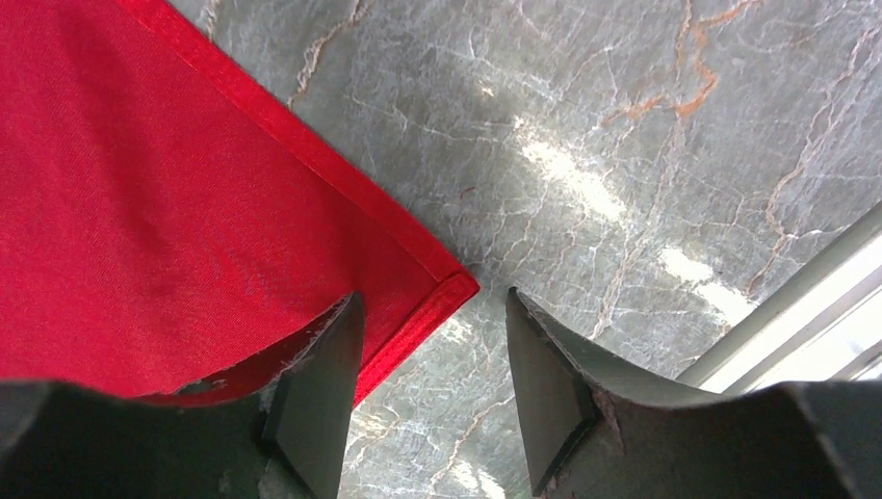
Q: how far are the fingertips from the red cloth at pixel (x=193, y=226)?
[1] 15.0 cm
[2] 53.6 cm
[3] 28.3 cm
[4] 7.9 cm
[4] 7.9 cm
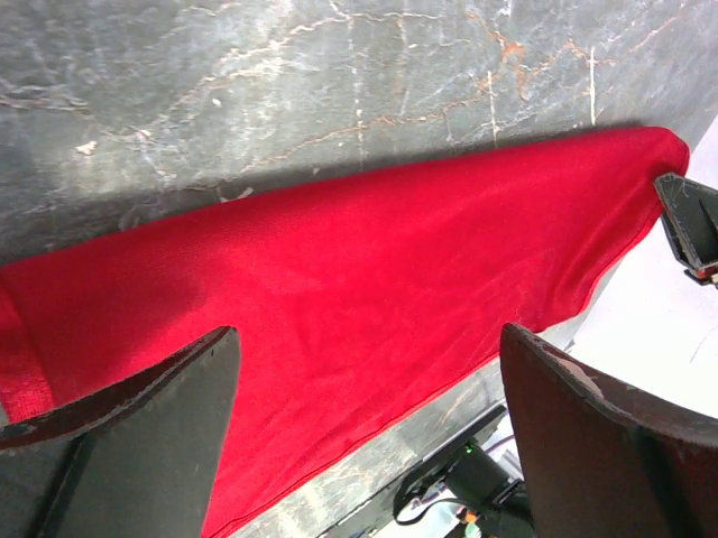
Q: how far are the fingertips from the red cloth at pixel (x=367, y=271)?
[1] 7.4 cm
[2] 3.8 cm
[1] 7.4 cm
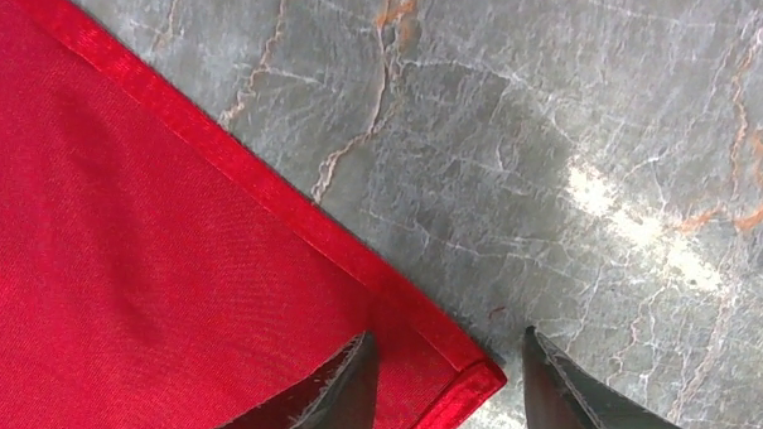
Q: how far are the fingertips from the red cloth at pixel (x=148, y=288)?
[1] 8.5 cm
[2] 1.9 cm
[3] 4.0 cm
[1] 8.5 cm
